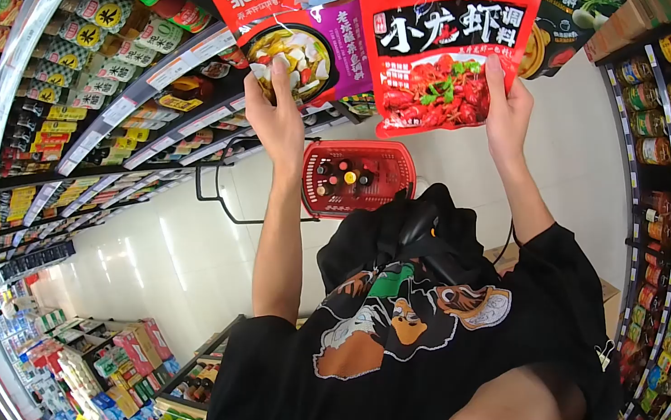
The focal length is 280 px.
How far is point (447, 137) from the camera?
3.901 ft

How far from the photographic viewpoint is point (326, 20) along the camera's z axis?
0.917 feet

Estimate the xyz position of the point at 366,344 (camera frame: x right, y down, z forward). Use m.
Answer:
(0.031, 0.137, 0.260)

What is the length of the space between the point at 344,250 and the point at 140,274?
15.191 ft

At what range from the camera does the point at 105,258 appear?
383.0 cm

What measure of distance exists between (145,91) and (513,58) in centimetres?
60.2

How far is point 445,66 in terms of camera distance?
262mm

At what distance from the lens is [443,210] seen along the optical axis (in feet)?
1.612

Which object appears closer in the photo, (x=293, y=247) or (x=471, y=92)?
(x=471, y=92)

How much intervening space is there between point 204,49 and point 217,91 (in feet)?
1.139

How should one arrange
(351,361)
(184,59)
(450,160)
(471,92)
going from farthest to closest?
(450,160) → (184,59) → (471,92) → (351,361)

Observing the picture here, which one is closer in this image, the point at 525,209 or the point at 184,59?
the point at 525,209

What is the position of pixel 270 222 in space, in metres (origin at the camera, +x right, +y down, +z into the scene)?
(-0.091, 0.018, 0.385)

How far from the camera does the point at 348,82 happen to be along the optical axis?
1.183ft

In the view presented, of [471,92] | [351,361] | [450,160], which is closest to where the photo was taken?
[351,361]

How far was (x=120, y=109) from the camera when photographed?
1.401 feet

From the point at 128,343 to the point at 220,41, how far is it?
2186mm

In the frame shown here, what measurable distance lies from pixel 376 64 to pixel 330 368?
0.319m

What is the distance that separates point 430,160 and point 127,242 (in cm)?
464.5

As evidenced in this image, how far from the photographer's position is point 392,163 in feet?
4.293

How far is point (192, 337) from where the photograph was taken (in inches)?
73.32

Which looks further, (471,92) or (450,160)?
(450,160)

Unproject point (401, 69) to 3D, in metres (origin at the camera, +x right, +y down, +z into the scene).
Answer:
(0.070, -0.151, 0.267)
